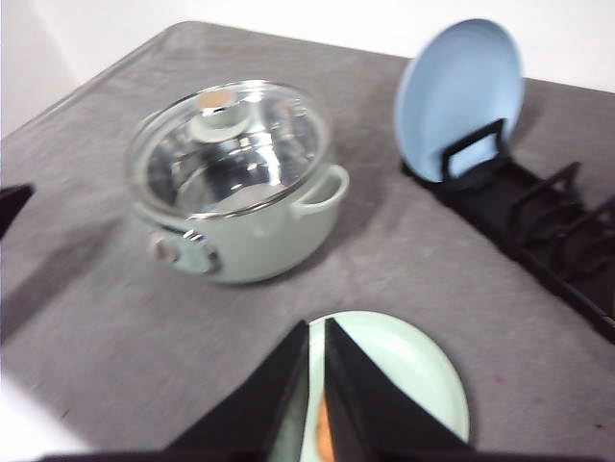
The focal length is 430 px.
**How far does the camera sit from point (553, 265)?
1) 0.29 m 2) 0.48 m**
2

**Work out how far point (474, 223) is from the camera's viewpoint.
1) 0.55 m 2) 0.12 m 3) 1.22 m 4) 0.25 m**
1

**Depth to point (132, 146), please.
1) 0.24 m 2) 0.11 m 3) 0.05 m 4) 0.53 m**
4

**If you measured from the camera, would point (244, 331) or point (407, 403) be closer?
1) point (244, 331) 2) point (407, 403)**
2

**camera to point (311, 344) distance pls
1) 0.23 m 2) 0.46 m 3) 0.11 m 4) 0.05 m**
2

